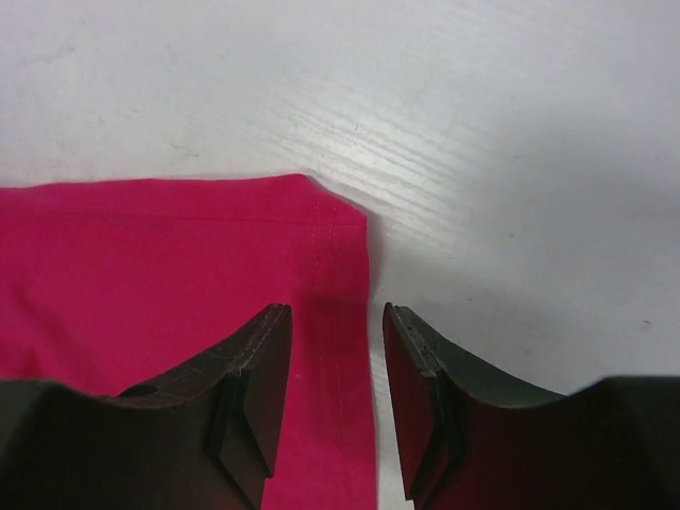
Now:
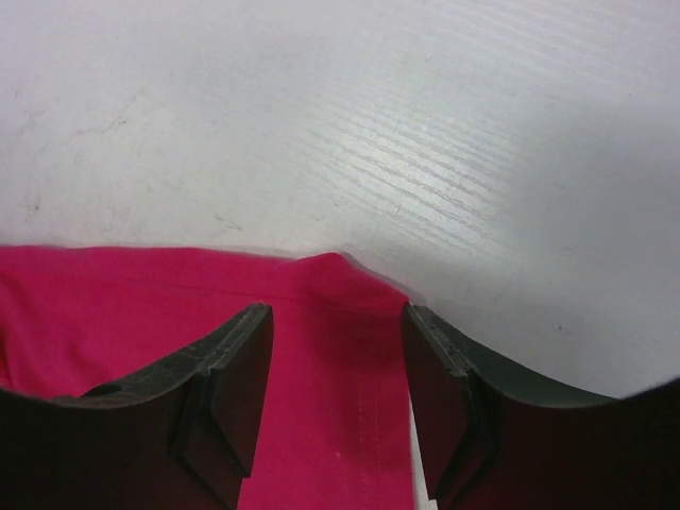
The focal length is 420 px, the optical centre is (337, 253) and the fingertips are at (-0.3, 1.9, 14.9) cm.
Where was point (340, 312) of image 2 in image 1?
[303, 233]
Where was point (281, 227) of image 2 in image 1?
[240, 152]
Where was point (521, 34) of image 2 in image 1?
out of view
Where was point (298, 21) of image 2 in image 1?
out of view
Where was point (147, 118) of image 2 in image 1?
[97, 44]
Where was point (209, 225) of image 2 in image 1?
[165, 154]
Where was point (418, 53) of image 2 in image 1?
out of view
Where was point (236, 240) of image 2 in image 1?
[193, 167]
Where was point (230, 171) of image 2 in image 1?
[187, 98]
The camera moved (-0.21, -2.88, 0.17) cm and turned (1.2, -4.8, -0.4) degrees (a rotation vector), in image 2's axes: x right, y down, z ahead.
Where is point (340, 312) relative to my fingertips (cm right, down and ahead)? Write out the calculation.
In image 1: (303, 233)
Lens distortion: small
With the camera's turn undone = (303, 233) rotated by (-1.2, 4.8, 0.4) degrees = (338, 242)
Disparity in y = 242 - 312 = -70 px
Pixels from centre = 242 - 253 = -11 px
Depth = (focal length * move down - pixels from centre * move ahead) / disparity = (420 * (-2.88) - (-11) * 0.17) / (-70) = (-1209.6 - (-1.87)) / (-70) = -1207.73 / (-70) = 17.3 cm
Right of the camera = (x - centre x) * depth / focal length = (340 - 337) * 17.3 / 420 = 0.1 cm
Down from the camera = (y - centre y) * depth / focal length = (312 - 253) * 17.3 / 420 = 2.4 cm
Offset = (right, down, depth) - fingertips = (0.1, 2.4, 17.3) - (-0.3, 1.9, 14.9) = (0.4, 0.5, 2.4) cm
Between the fingers? no
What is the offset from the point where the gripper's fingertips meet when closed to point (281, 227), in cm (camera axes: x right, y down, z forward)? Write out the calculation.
In image 1: (240, 152)
Lens distortion: small
With the camera's turn undone = (240, 152) rotated by (-1.2, 4.8, 0.4) degrees = (277, 162)
Disparity in y = 162 - 227 = -65 px
Pixels from centre = 162 - 253 = -91 px
Depth = (focal length * move down - pixels from centre * move ahead) / disparity = (420 * (-2.88) - (-91) * 0.17) / (-65) = (-1209.6 - (-15.47)) / (-65) = -1194.13 / (-65) = 18.4 cm
Right of the camera = (x - centre x) * depth / focal length = (281 - 337) * 18.4 / 420 = -2.5 cm
Down from the camera = (y - centre y) * depth / focal length = (227 - 253) * 18.4 / 420 = -1.1 cm
Offset = (right, down, depth) - fingertips = (-2.5, -1.1, 18.4) - (-0.3, 1.9, 14.9) = (-2.2, -3.0, 3.5) cm
Between the fingers? no
